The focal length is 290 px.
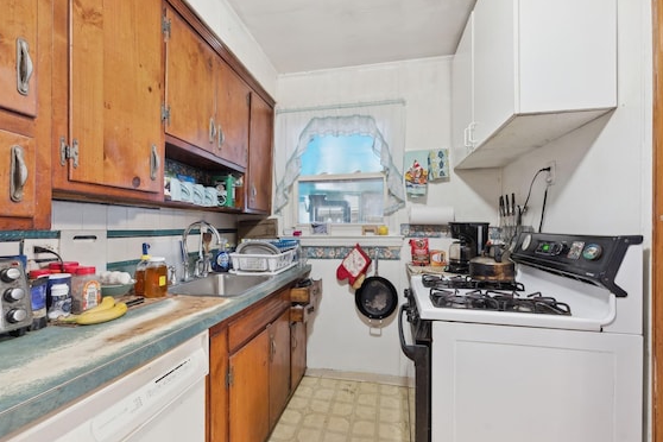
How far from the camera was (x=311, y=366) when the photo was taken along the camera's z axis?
95.1 inches

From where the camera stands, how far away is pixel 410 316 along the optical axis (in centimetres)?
136

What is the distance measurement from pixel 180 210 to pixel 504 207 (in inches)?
86.6

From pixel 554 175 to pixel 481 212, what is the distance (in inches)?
29.5

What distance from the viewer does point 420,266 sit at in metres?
2.11

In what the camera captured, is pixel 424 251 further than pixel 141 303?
Yes

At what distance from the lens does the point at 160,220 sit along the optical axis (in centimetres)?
167

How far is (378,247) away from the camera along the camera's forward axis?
2.34 metres

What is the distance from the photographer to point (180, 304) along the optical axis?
3.71 ft

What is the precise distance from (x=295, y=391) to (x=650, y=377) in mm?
1881

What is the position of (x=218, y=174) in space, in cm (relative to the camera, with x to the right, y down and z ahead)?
(-81, -33, 206)

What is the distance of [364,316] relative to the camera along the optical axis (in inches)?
92.8

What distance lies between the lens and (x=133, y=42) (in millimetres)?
1145

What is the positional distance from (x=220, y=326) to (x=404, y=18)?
2.06 metres

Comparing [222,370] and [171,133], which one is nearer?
[222,370]

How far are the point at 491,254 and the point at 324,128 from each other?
155 cm

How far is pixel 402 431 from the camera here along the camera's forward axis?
5.61ft

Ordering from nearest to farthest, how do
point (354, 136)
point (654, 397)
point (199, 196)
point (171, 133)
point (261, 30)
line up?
1. point (654, 397)
2. point (171, 133)
3. point (199, 196)
4. point (261, 30)
5. point (354, 136)

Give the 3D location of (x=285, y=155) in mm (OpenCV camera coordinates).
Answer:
(-391, -552, 2481)

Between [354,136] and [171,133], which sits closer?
[171,133]

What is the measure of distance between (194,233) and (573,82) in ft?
6.85

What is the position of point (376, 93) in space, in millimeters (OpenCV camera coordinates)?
(357, -1030, 2420)

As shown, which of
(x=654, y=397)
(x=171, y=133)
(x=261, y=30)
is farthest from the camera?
(x=261, y=30)
